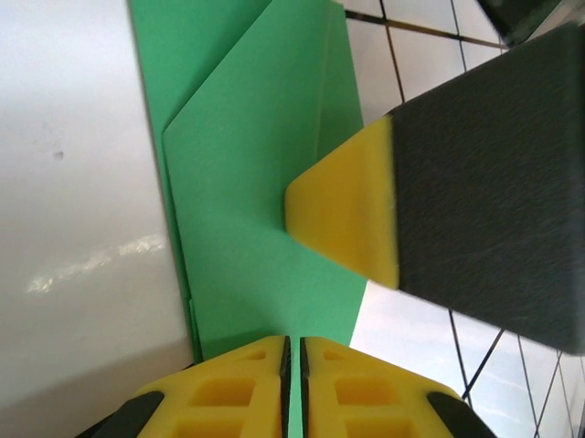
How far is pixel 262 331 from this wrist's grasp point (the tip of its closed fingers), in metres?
0.014

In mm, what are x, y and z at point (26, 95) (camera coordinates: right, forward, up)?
(-53, 71, 25)

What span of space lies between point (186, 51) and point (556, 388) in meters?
0.414

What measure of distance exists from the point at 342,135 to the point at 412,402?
0.101 m

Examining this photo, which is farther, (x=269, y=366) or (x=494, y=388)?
(x=494, y=388)

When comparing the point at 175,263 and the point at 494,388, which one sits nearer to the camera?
the point at 175,263

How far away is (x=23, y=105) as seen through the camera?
7.1 cm

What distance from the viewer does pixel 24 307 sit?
0.068m

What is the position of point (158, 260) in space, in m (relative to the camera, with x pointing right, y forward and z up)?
(-0.032, 0.087, -0.010)

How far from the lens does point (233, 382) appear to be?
71mm

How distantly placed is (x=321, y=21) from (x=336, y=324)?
112mm

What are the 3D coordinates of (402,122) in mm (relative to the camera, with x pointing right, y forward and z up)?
(21, 69, 19)

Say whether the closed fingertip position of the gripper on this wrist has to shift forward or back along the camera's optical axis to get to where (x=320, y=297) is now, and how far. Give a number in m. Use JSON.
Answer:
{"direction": "forward", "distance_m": 0.028}

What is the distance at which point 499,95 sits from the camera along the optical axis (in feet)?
0.198

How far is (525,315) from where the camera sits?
6.3 cm

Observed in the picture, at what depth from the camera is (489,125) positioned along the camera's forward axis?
6.2 centimetres

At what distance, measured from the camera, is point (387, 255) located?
72mm

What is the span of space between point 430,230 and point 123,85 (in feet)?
0.249

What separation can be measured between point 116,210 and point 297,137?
62 millimetres

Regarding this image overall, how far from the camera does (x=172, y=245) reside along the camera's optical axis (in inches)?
3.53

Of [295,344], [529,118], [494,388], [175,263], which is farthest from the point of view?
[494,388]

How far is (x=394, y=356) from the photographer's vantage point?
0.501ft

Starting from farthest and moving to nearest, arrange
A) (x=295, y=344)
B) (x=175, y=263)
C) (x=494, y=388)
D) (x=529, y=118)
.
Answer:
(x=494, y=388), (x=295, y=344), (x=175, y=263), (x=529, y=118)

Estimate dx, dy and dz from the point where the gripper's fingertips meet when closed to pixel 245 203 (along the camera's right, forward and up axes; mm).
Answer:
(-14, 8, 39)

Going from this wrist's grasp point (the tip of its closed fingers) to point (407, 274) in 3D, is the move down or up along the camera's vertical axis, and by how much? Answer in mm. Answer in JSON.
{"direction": "up", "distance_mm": 24}

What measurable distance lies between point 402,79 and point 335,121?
0.224 feet

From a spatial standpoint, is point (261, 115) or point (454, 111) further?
point (261, 115)
